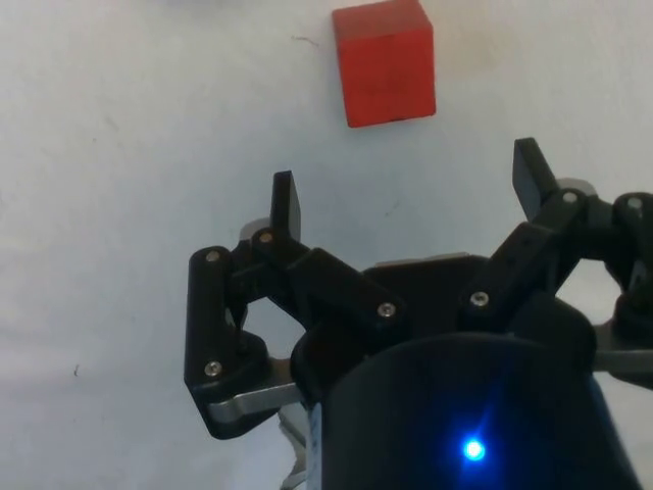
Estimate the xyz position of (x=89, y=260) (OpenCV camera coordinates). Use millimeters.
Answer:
(-174, 3, 454)

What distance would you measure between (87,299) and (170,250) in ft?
0.272

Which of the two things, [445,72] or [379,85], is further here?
[445,72]

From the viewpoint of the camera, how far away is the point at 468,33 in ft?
1.197

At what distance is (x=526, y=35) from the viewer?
36.8cm

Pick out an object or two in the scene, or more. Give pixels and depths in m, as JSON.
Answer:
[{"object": "cube", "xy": [384, 60], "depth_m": 0.319}]

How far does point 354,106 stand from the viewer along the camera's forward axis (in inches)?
13.15

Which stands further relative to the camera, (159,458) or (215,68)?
(159,458)

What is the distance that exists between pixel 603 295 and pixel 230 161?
31.6 centimetres

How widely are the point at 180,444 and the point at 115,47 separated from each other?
1.261 feet

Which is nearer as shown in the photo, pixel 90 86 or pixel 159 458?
pixel 90 86

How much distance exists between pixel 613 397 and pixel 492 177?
28.7 cm

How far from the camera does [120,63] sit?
365 millimetres

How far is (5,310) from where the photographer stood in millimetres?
480

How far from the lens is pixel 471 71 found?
0.380 meters

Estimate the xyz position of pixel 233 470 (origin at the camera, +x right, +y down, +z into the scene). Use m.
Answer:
(-0.096, 0.216, 0.630)

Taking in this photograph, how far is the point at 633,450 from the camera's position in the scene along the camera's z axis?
2.110ft

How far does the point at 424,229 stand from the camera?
17.77 inches
